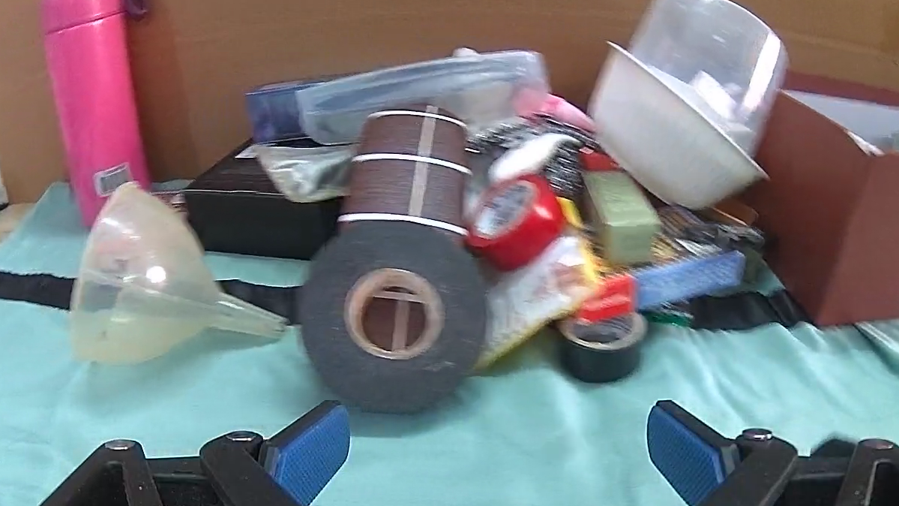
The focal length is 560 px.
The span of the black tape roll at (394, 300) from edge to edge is eight centimetres.
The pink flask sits twenty-seven centimetres from the camera.
